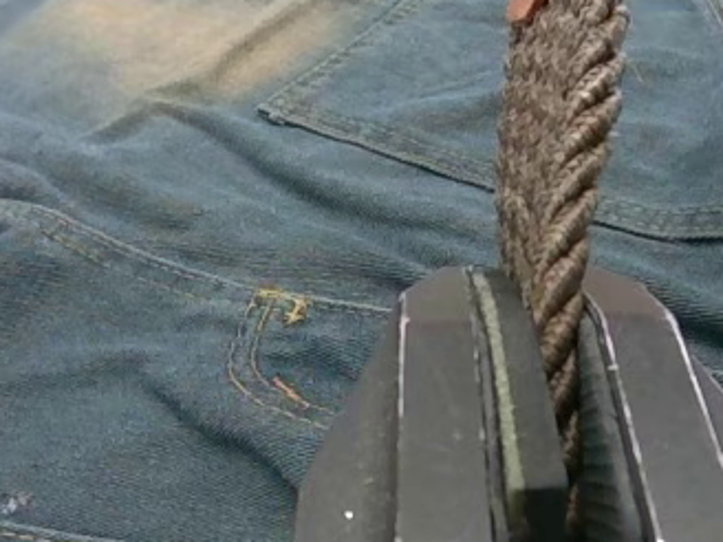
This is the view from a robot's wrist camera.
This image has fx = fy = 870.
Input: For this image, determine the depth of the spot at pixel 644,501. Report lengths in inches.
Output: Roughly 2.2 in from the viewpoint.
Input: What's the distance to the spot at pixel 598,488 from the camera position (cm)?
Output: It's 6.3 cm away.
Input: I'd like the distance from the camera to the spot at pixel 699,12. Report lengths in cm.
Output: It's about 33.7 cm away.
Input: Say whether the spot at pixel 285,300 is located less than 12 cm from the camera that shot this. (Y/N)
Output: N
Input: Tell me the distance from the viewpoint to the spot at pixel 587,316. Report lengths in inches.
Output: The spot at pixel 587,316 sits about 2.9 in away.
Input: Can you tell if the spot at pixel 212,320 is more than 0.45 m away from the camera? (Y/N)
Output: N
